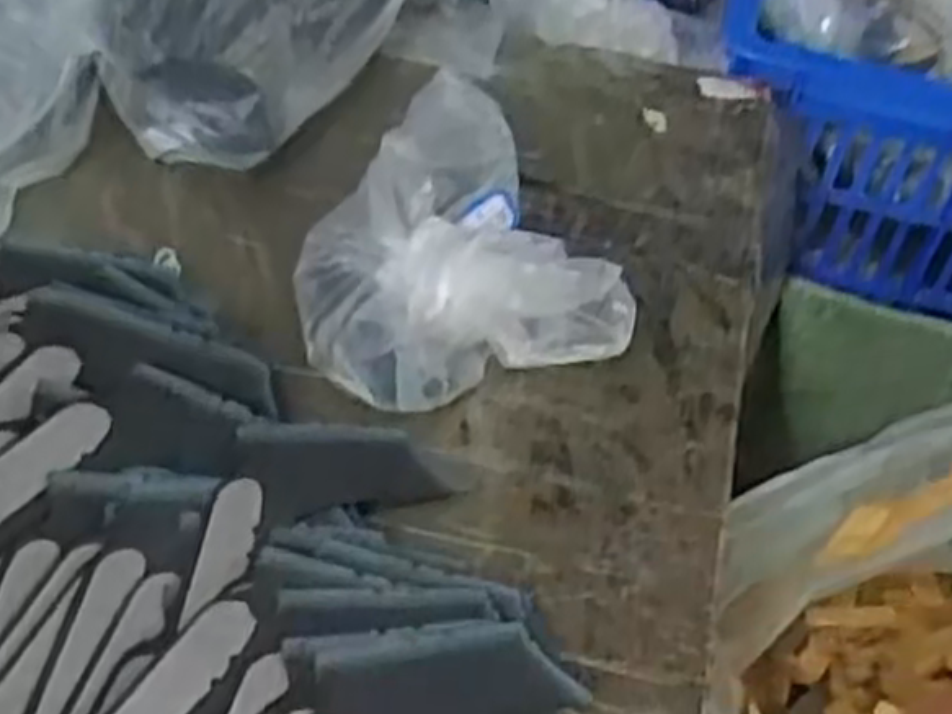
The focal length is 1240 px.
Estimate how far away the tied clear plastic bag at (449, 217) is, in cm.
56.8
